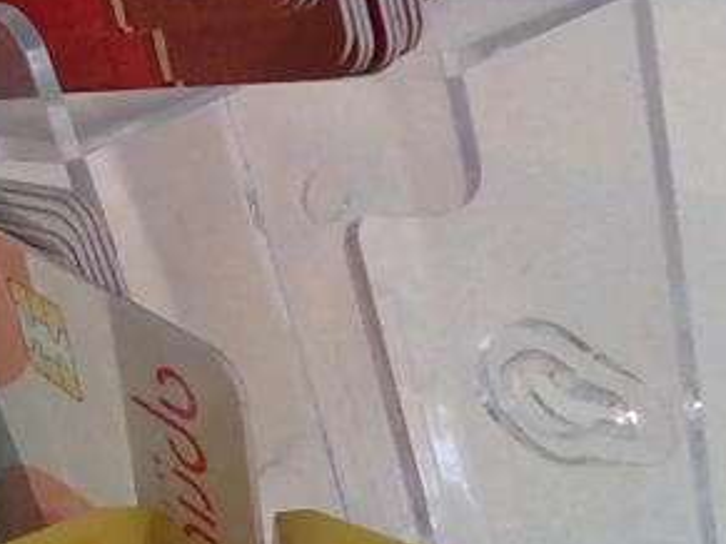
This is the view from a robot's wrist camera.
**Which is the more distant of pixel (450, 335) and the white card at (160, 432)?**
pixel (450, 335)

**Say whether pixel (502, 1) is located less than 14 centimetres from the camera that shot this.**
nope

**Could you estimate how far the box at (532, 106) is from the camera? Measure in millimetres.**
approximately 227 millimetres

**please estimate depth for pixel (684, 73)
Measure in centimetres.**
approximately 26.0 centimetres

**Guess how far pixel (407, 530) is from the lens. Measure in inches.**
approximately 9.2 inches

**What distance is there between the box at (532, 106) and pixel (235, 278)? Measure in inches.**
approximately 3.3 inches

